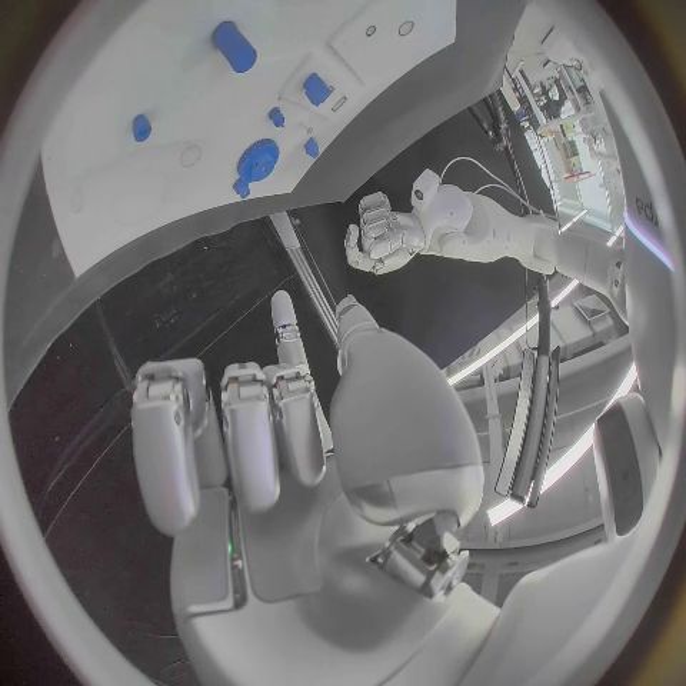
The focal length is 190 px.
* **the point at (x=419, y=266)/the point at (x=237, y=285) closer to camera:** the point at (x=237, y=285)
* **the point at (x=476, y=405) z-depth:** 273.2cm
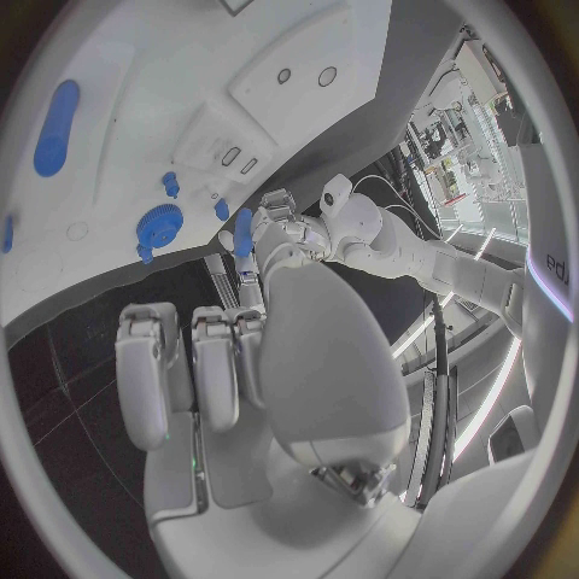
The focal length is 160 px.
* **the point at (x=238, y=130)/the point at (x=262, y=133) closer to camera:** the point at (x=238, y=130)
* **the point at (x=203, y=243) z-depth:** 32.8cm
